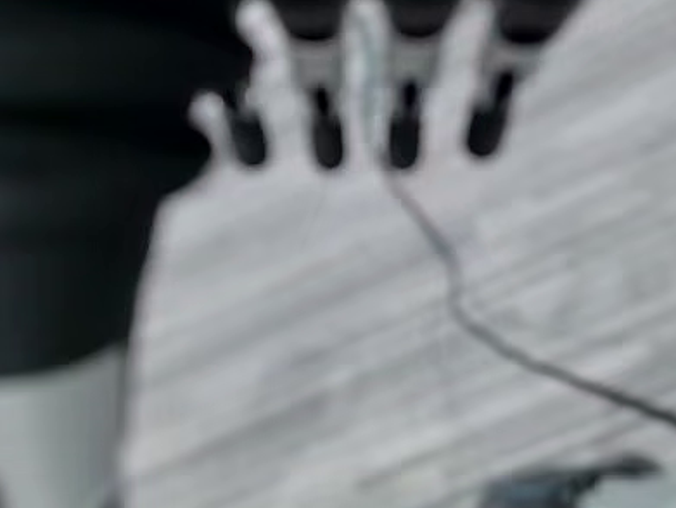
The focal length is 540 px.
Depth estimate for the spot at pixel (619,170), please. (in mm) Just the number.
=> 621
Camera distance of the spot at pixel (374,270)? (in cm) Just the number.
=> 66.8
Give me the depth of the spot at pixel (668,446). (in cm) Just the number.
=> 52.2
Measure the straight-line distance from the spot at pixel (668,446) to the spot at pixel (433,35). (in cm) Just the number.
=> 56.9
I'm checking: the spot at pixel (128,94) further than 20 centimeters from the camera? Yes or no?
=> no
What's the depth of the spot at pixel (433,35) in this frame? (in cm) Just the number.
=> 10.5
